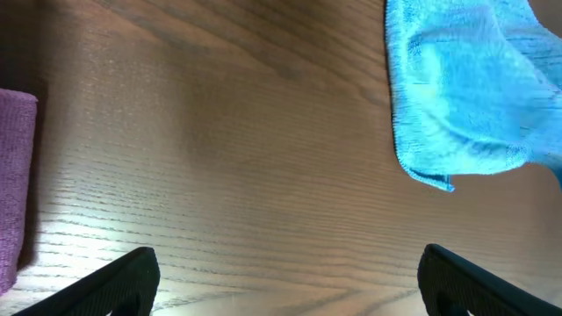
Compute the lateral displacement of the blue cloth @ <475, 53> from the center of the fingertips. Use centimeters. -> 19.6 right
how far in front of the tool tip is the blue cloth @ <475, 53>, along the approach
Use centimeters. -> 23.6
how should the end effector move to reach the purple cloth @ <18, 109>, relative to itself
Use centimeters. -> 14.6 left, then 2.8 up, then 8.2 forward
